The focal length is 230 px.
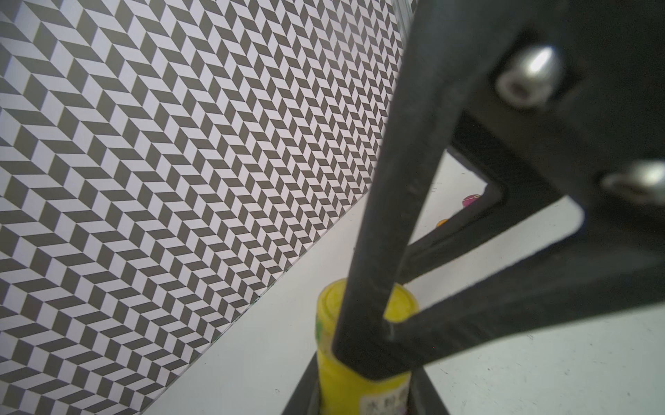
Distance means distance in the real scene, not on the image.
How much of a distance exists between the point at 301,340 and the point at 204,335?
0.255m

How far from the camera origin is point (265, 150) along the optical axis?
1.610 feet

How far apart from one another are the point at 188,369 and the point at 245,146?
1.420 feet

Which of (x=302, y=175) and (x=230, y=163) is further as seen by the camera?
(x=302, y=175)

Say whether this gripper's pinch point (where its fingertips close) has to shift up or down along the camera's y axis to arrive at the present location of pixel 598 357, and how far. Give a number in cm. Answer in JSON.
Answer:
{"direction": "down", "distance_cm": 6.7}

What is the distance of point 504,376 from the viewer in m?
0.237

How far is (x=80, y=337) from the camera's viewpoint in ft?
1.227

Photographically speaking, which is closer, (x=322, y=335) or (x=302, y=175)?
(x=322, y=335)

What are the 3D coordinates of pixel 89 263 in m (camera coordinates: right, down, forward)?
(-0.412, 0.057, 0.362)

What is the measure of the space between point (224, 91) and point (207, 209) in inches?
8.23

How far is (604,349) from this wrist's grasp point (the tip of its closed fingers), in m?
0.274

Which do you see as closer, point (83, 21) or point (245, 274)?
point (83, 21)

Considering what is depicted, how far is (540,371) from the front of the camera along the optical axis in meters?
0.227

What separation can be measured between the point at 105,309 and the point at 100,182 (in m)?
0.198

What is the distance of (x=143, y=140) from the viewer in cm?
37.0

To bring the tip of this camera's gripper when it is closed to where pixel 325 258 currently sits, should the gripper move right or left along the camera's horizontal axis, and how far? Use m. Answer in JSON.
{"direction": "left", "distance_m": 0.062}

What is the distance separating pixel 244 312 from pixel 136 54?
0.472 metres

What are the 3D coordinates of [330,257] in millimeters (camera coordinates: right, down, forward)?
(-49, 71, 512)

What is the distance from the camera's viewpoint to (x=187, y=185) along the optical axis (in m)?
0.419

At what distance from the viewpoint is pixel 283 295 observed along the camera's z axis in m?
0.490

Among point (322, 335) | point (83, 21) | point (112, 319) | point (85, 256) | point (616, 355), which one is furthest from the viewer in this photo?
point (112, 319)

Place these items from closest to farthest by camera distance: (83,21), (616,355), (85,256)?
(616,355) → (83,21) → (85,256)

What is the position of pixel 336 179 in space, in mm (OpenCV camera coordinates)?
(-41, -109, 616)

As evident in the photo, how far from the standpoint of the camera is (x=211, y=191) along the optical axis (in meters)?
0.444

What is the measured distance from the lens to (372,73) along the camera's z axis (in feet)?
2.037

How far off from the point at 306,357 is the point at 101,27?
1.722ft

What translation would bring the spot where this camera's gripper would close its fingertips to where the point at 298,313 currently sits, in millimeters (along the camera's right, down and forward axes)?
(-103, 108, 340)
